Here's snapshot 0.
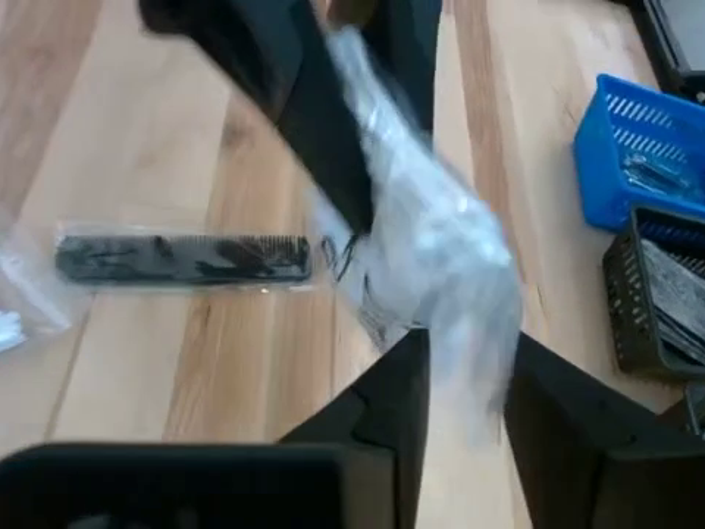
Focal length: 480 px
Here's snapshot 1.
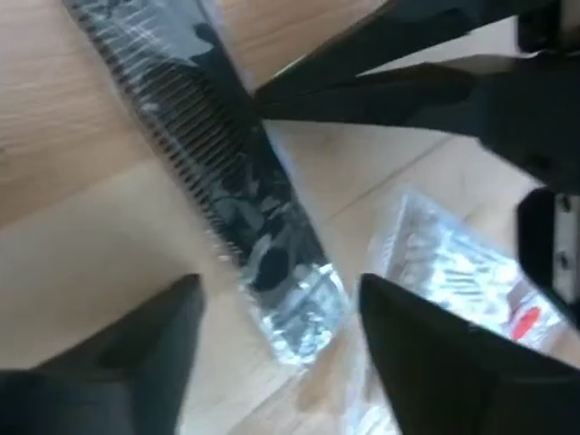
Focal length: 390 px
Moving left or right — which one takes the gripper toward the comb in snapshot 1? Left
